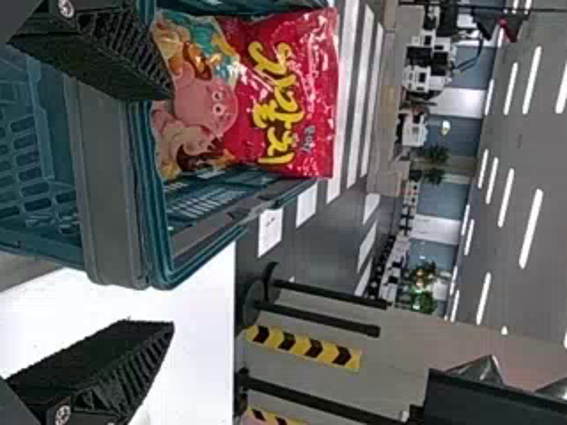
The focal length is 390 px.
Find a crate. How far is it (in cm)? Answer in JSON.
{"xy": [91, 213], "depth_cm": 19.6}
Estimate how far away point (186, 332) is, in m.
0.54
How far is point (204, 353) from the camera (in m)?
0.60
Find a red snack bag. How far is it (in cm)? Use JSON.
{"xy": [250, 112], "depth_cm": 36.2}
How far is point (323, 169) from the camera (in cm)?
45.1
